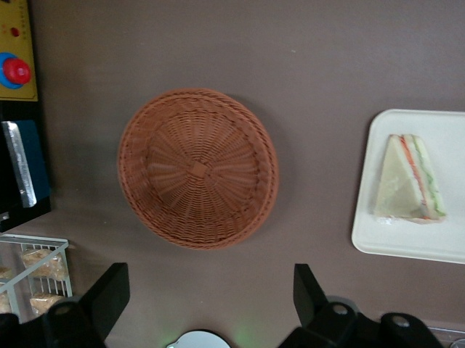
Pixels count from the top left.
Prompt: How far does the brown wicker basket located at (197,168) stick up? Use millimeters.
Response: 58 millimetres

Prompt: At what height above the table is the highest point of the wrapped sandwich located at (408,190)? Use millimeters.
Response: 34 millimetres

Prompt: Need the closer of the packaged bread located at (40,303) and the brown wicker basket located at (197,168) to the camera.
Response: The brown wicker basket

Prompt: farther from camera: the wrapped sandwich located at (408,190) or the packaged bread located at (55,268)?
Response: The packaged bread

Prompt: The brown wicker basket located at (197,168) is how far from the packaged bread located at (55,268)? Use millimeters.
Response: 410 millimetres

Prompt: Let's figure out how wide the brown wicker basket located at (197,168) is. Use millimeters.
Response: 289 millimetres

